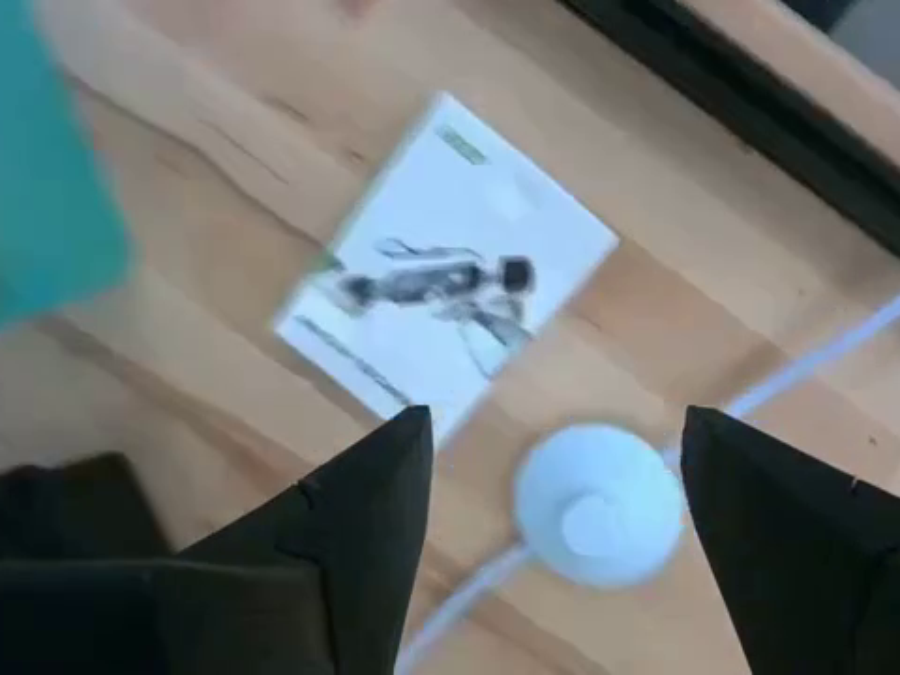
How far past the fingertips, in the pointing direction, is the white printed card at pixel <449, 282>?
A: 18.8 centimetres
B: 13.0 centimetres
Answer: B
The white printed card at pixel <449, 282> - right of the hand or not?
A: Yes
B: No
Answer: B
